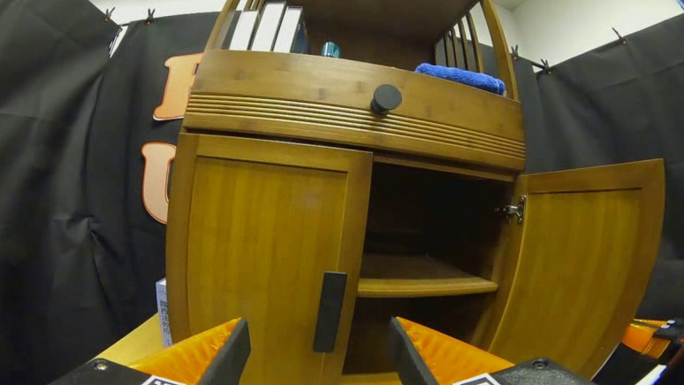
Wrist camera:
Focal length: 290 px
the inner shelf depth from viewpoint = 441 mm
lens-to-shoe cabinet seen at (359,127) distance = 385 mm
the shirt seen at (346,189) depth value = Shirt not found
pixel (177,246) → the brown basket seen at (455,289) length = No brown basket visible
